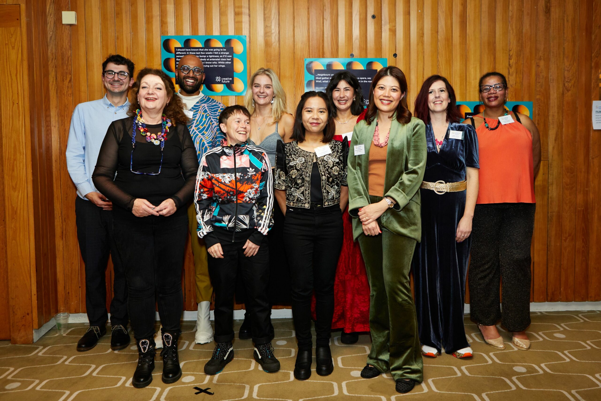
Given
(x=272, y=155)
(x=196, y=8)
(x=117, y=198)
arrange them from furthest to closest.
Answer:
(x=196, y=8), (x=272, y=155), (x=117, y=198)

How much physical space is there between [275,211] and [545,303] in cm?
262

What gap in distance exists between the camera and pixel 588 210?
361 cm

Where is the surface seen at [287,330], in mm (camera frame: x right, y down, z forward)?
(-106, 1043, 3256)

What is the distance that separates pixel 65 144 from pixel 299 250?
7.59 ft

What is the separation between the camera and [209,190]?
2.47m

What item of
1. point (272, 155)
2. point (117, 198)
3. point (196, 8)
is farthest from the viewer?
point (196, 8)

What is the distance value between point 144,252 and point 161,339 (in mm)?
853

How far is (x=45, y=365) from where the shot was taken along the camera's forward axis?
2.69 m

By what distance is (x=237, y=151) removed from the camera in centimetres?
248

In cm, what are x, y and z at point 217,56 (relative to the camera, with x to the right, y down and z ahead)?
(-70, -121, 341)

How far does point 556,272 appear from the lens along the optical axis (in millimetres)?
3656

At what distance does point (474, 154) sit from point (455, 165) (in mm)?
178

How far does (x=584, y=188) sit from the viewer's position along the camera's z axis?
11.8ft

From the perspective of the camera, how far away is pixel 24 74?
3004 millimetres

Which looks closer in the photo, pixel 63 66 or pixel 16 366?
pixel 16 366

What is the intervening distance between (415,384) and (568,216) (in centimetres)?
231

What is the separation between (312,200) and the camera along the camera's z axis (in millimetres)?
2420

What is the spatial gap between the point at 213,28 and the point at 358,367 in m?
2.86

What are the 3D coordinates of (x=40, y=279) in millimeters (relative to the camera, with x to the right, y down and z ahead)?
(-2034, 618, 3180)

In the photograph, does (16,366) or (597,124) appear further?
(597,124)

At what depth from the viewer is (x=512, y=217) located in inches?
116
